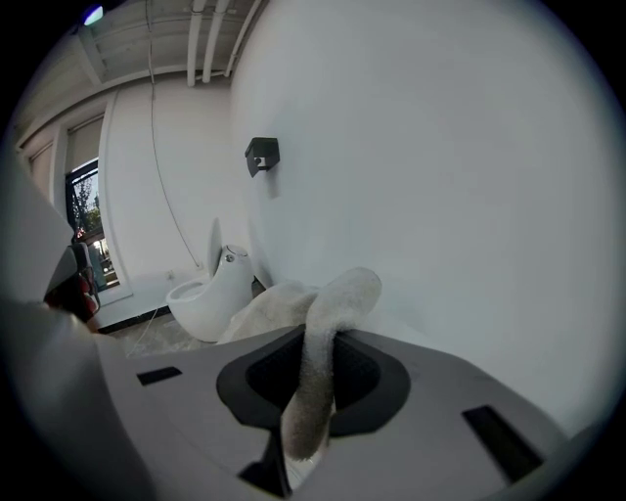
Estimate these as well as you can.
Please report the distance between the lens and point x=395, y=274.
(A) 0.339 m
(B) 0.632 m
(A) 0.339 m
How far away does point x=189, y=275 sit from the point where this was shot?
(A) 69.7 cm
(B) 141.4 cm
(B) 141.4 cm
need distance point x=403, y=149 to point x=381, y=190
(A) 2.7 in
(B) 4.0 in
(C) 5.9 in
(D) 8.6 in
(B) 4.0 in
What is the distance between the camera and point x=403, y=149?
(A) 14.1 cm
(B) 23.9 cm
(B) 23.9 cm
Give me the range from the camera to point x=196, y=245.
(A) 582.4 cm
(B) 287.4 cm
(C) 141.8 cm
(C) 141.8 cm
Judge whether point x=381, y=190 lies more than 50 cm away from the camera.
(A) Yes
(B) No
(B) No
